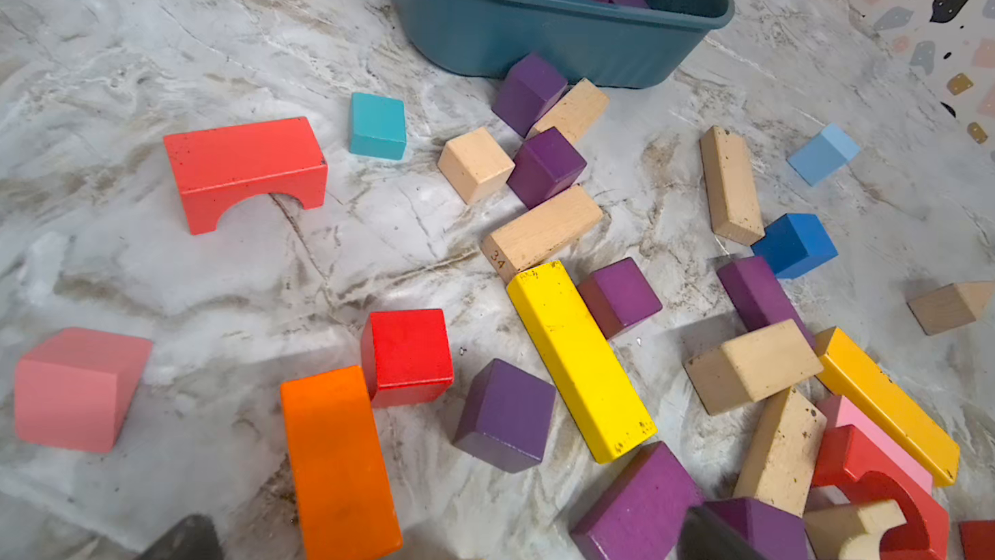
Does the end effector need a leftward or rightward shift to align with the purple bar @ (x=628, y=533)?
My answer: right.
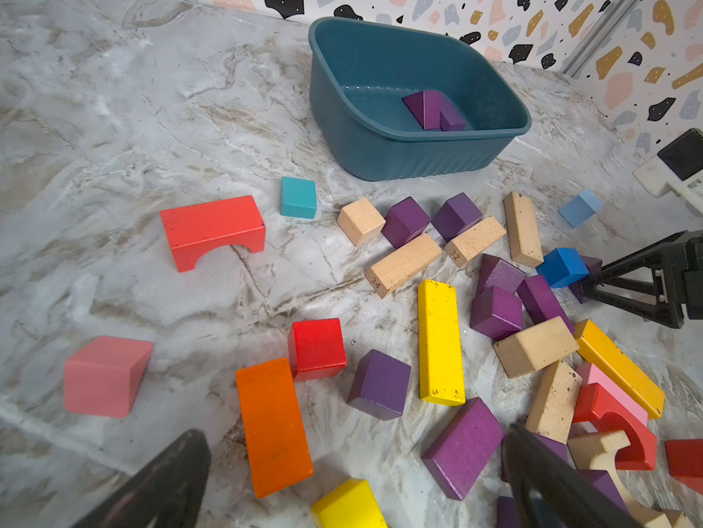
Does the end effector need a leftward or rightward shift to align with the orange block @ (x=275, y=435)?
My answer: left.
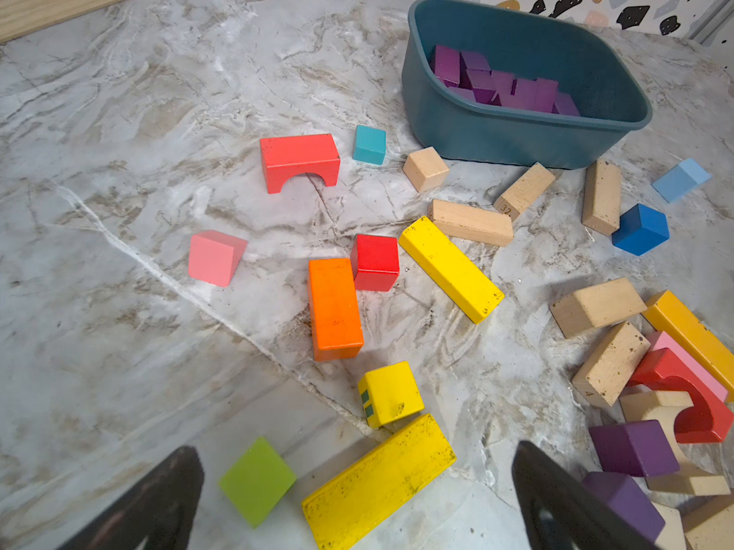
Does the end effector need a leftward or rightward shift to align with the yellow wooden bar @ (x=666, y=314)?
My answer: right.
